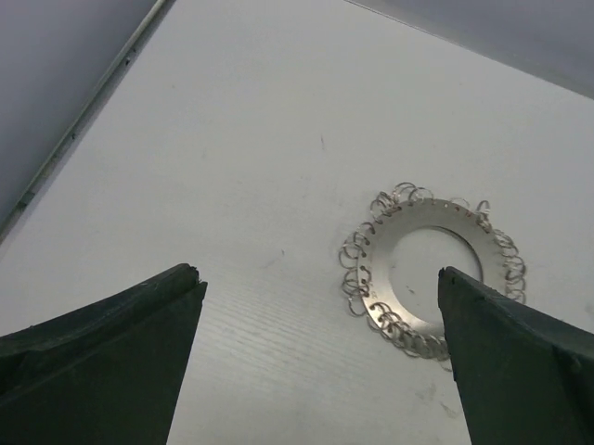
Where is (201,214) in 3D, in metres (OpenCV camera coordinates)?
(-0.079, -0.007, 0.346)

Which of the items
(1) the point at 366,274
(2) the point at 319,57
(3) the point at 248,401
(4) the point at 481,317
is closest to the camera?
(4) the point at 481,317

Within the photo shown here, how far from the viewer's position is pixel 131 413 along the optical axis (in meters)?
0.10

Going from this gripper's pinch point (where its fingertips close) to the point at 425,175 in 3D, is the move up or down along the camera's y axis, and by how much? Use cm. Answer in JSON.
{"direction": "up", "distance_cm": 6.4}

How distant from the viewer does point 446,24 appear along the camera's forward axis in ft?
1.51

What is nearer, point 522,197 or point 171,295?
point 171,295

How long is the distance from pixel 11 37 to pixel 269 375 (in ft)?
1.04

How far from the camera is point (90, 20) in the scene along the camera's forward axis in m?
0.39

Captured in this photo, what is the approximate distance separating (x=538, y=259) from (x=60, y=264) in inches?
16.15

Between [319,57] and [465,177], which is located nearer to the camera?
[465,177]

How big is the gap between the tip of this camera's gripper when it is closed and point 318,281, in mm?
187

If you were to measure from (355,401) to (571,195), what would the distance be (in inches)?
11.94

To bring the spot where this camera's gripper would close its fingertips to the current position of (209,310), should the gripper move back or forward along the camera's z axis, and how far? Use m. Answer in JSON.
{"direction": "forward", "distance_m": 0.169}

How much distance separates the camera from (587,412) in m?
0.06

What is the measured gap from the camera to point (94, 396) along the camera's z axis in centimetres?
8.6

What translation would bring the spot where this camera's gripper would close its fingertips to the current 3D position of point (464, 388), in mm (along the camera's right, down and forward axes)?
(42, 31, -35)

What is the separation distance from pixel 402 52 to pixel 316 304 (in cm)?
29.6

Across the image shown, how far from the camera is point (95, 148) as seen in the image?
1.179 ft

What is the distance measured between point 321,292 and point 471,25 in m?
0.37

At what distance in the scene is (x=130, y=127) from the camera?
37.0 cm

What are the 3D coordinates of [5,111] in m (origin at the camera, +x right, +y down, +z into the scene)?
(-0.229, -0.087, 0.335)

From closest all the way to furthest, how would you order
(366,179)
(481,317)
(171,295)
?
(481,317) < (171,295) < (366,179)

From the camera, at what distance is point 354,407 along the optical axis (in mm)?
300

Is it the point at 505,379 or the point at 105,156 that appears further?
the point at 105,156

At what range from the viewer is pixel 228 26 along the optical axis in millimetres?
424

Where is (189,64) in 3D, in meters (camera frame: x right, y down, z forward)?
(-0.104, -0.154, 0.402)

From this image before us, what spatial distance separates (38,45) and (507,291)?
448 mm
